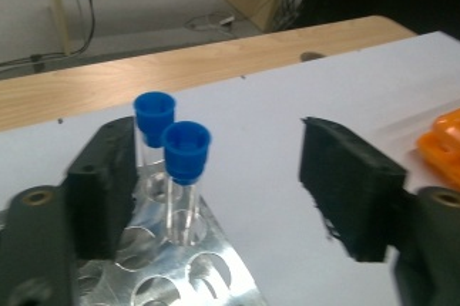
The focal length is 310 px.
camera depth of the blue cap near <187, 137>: 108 millimetres
